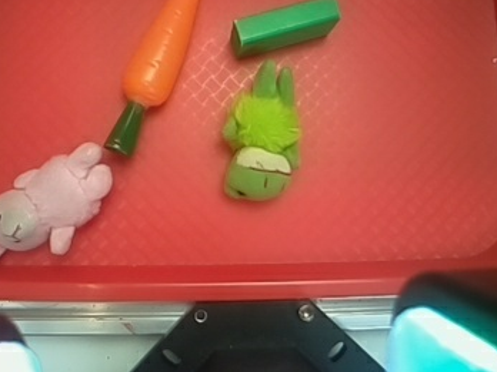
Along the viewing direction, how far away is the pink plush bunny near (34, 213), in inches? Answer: Approximately 10.5 inches.
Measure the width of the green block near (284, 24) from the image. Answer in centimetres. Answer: Approximately 2.5 centimetres.
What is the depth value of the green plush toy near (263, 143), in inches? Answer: Approximately 10.9 inches.
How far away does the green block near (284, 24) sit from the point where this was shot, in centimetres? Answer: Approximately 28.5 centimetres.
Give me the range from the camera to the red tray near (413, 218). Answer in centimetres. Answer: Approximately 29.9 centimetres.
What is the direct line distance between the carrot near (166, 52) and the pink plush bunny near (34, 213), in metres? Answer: Approximately 0.122 metres.
